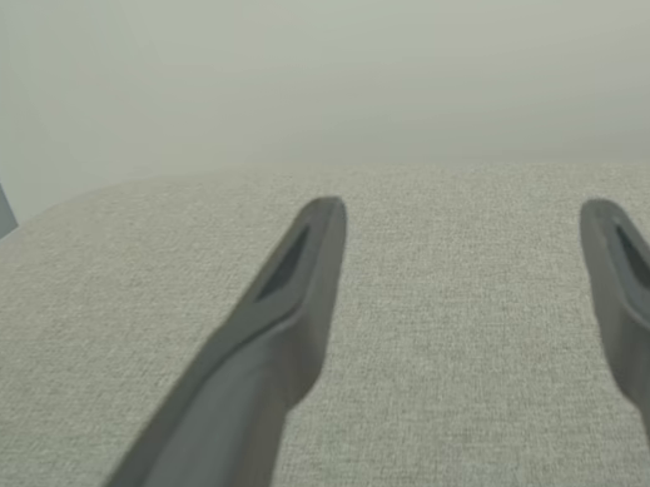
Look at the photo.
**Question:** Can you tell if point x=421, y=41 is closer to the camera than point x=33, y=34? Yes or no?
**Answer:** yes

**Question:** depth from camera for point x=331, y=83
Answer in cm.
**Answer:** 77.3 centimetres

**Question:** Need depth of point x=496, y=406 from the camera. Answer in cm.
**Answer:** 24.9 centimetres

